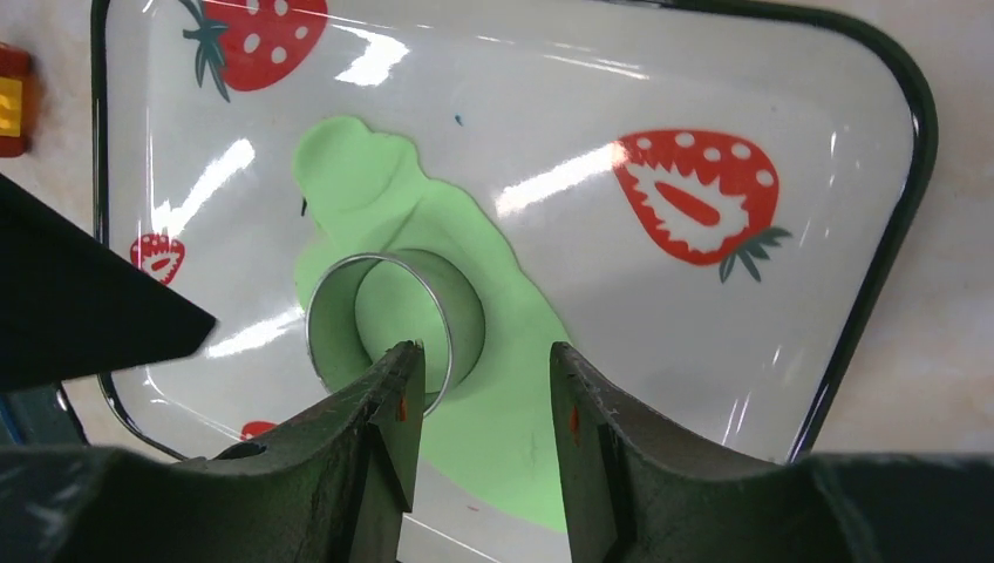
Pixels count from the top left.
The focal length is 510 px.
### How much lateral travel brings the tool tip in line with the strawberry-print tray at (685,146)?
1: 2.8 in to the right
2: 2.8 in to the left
1

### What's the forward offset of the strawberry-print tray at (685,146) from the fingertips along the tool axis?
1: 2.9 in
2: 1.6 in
1

